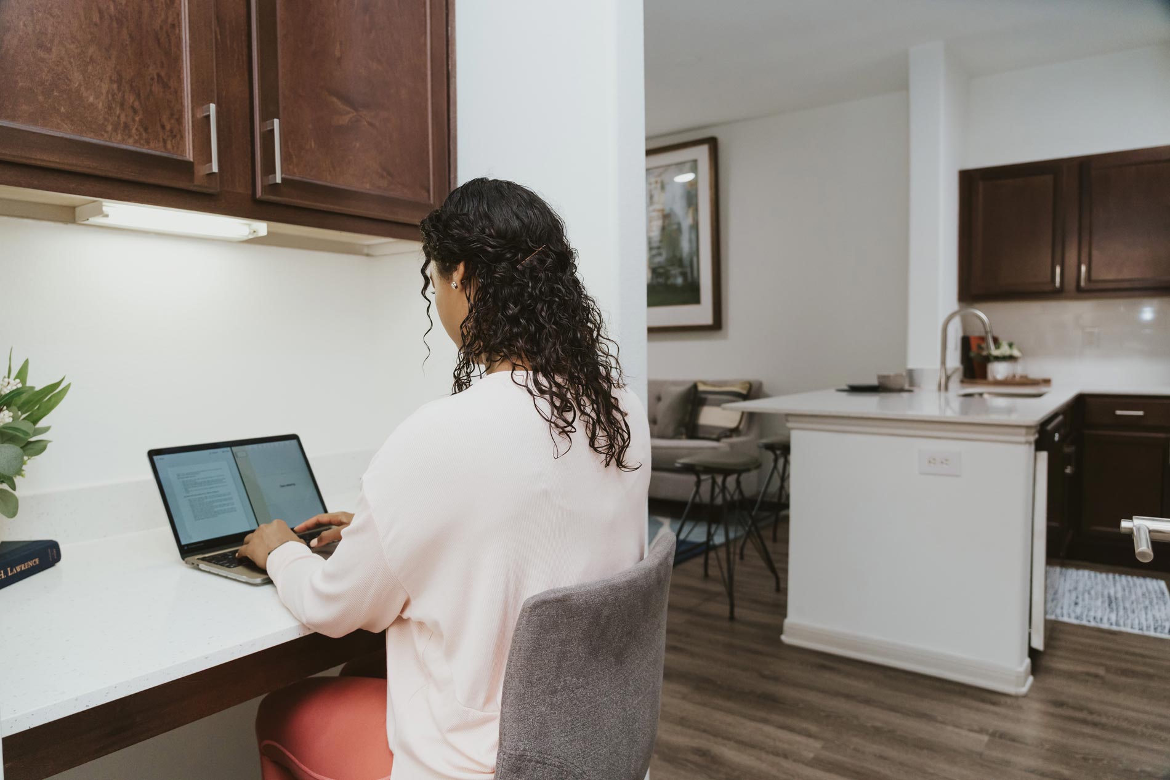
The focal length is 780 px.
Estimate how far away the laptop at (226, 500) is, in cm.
147.4
